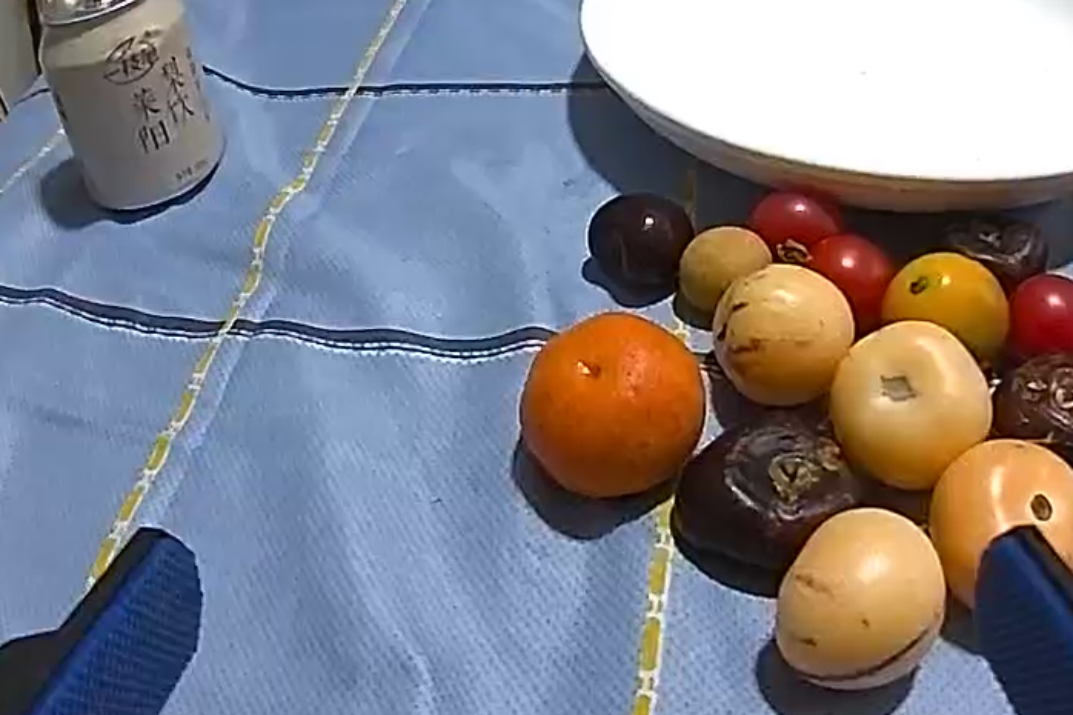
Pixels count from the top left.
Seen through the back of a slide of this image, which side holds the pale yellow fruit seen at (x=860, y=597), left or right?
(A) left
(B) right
(A) left
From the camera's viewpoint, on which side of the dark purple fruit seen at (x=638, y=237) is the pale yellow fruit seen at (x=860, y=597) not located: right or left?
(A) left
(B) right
(A) left
